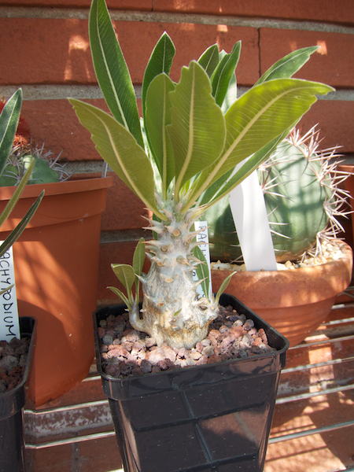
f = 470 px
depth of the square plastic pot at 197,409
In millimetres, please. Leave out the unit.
227

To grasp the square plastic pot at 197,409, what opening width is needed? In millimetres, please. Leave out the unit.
89

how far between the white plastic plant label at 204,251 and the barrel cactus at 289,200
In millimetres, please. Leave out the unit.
87

